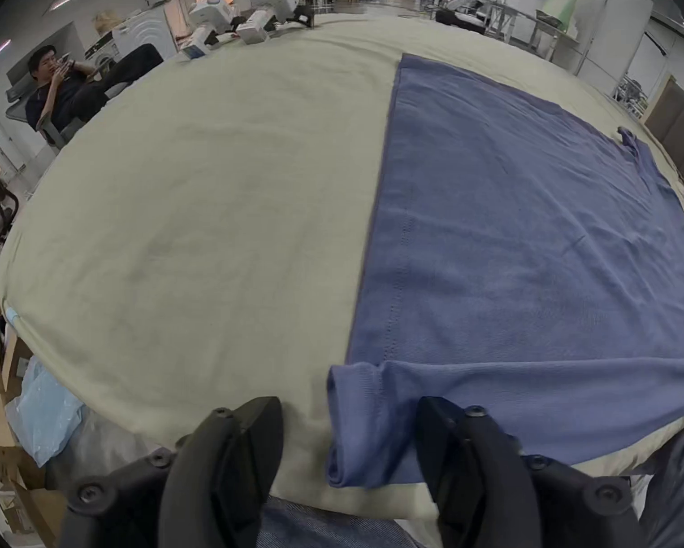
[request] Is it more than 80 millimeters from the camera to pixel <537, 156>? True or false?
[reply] True
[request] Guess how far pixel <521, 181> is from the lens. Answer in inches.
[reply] 6.6 inches or so.
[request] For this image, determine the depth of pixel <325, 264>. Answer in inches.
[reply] Somewhere near 5.5 inches.
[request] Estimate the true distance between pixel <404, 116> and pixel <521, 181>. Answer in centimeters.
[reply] It comes to 11.6 centimeters.
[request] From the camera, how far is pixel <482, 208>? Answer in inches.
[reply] Its depth is about 6.2 inches.
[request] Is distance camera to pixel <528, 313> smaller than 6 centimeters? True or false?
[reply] False
